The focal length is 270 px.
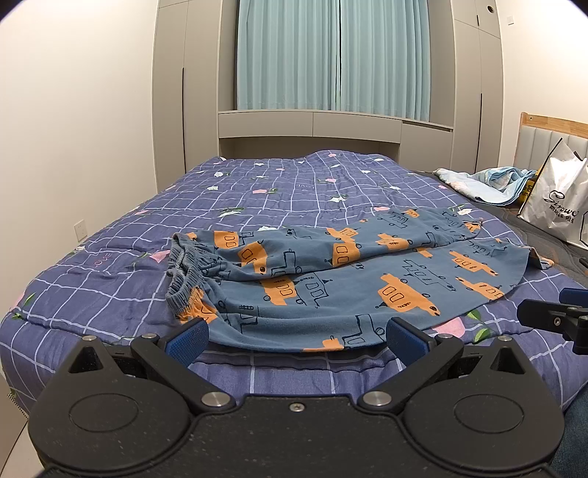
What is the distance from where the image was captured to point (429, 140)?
1.858 meters

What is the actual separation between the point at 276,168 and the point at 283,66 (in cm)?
149.5

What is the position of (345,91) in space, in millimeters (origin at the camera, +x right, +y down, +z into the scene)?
(416, -1426, 2093)

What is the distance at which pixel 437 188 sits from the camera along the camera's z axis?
797 mm

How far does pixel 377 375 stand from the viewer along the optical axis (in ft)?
0.716

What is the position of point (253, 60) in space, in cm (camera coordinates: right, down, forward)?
(-39.5, -170.1, 197.1)

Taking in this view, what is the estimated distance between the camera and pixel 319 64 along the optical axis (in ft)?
6.537

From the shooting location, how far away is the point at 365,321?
10.07 inches

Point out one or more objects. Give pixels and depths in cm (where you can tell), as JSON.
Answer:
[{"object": "purple checked quilt", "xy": [279, 195], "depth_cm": 74.9}, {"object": "leg cuffs", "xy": [537, 257]}, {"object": "white shopping bag", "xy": [555, 206]}, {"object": "crumpled light-blue cloth", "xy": [489, 184], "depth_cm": 109.4}, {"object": "elastic waistband", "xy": [184, 272]}]

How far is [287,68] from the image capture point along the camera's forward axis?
2.017m

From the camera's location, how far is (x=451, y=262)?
15.29 inches

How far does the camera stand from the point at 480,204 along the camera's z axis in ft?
2.933

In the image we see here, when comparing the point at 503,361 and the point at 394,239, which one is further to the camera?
the point at 394,239

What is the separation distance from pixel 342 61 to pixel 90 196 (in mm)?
2215

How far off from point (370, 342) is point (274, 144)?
2022 millimetres

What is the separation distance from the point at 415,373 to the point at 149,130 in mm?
2258

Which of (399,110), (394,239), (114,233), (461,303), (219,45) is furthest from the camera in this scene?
(399,110)

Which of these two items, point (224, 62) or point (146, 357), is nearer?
point (146, 357)
